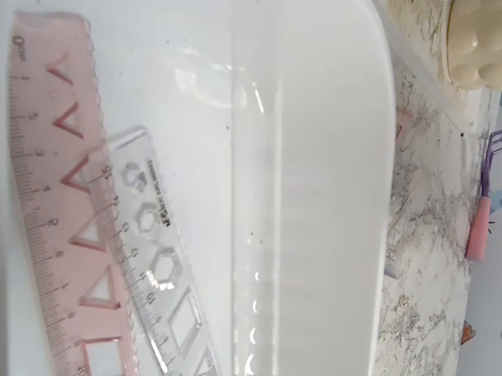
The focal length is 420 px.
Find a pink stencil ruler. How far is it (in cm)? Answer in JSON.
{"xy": [56, 132], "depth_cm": 12.8}
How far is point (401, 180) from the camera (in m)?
0.380
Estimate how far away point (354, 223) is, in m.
0.190
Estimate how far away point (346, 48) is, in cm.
16.4
